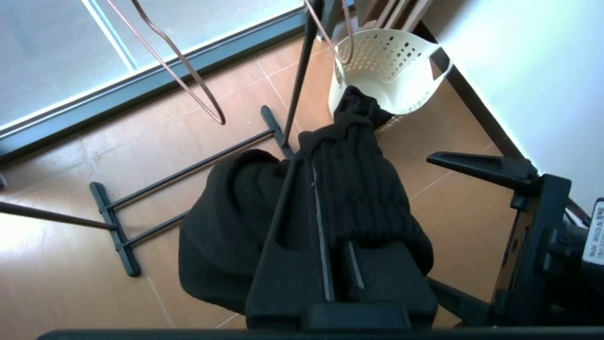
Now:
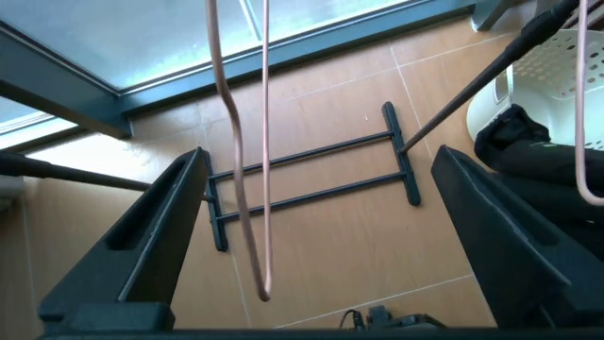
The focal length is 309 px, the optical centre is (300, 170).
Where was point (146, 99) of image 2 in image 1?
[18, 143]
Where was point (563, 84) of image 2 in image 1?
[387, 70]
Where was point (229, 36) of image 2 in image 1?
[105, 70]
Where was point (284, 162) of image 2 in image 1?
[183, 175]
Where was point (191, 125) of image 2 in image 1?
[76, 161]
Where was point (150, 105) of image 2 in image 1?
[23, 149]
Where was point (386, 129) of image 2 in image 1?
[267, 128]
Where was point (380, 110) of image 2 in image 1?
[259, 113]
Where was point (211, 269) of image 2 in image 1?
[127, 297]
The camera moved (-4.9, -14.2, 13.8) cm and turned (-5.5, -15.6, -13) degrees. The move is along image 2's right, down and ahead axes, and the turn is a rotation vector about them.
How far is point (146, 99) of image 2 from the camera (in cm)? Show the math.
Match in image 1: (18, 143)
Lens distortion: small
Without the rotation = (18, 143) rotated by (5.5, 15.6, 13) degrees = (153, 75)
Shift in y = 75 − 99 = -24 px
Pixels from centre = 75 − 170 = -95 px
Depth = (focal length × move down − pixels from centre × move ahead) / shift = (309 × (-14.2) − (-95) × 13.8) / (-24) = (-4387.8 − (-1311)) / (-24) = -3076.8 / (-24) = 128.2 cm
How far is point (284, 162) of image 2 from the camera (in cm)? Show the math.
Match in image 1: (183, 175)
Lens distortion: small
Without the rotation = (183, 175) rotated by (5.5, 15.6, 13) degrees = (276, 130)
Shift in y = 130 − 162 = -32 px
Pixels from centre = 130 − 170 = -40 px
Depth = (focal length × move down − pixels from centre × move ahead) / shift = (309 × (-14.2) − (-40) × 13.8) / (-32) = (-4387.8 − (-552)) / (-32) = -3835.8 / (-32) = 119.9 cm
